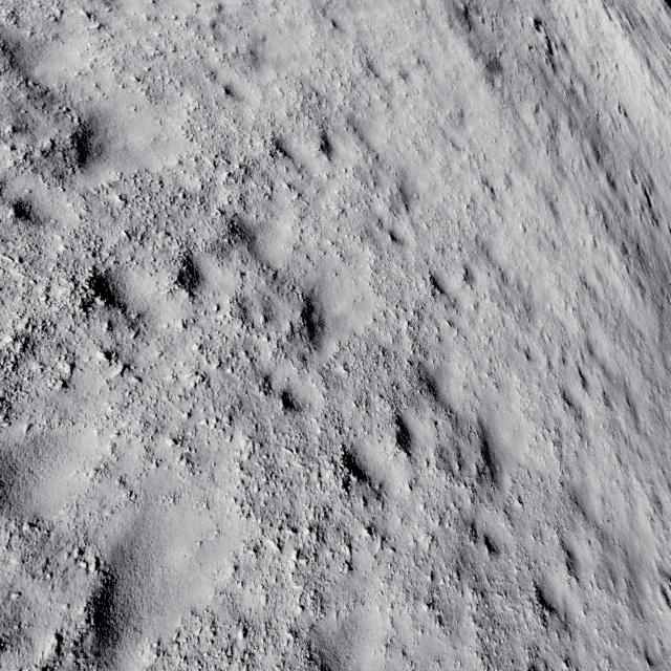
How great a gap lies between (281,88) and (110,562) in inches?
325

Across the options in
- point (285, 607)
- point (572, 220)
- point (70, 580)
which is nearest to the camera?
point (70, 580)

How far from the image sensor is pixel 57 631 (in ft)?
10.2

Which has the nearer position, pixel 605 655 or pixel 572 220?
pixel 605 655

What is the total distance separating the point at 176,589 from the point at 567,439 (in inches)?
305

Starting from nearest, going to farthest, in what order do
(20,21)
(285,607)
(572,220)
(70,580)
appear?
1. (70,580)
2. (285,607)
3. (20,21)
4. (572,220)

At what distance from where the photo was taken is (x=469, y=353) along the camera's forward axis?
6.84m

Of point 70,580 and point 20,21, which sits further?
point 20,21

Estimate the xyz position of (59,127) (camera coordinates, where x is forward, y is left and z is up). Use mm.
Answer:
(4758, 3918, 2951)

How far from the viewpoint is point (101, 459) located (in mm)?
3672

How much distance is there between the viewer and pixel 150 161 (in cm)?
519

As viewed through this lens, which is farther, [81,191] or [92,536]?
[81,191]

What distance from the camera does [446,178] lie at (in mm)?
8414

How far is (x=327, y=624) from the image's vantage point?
13.3 feet

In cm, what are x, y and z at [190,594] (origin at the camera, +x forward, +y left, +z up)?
(360, 156, -279)

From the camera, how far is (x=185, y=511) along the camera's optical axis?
3.84 meters

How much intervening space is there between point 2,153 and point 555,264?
11.7 m

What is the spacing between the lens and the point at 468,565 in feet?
17.0

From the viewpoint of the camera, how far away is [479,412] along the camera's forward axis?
645cm

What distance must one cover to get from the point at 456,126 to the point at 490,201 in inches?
93.8

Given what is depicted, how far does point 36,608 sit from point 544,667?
6.81 m

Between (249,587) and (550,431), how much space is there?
6.55 m

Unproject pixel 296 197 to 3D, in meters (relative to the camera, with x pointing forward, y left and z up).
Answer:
(6.17, 0.72, 2.54)
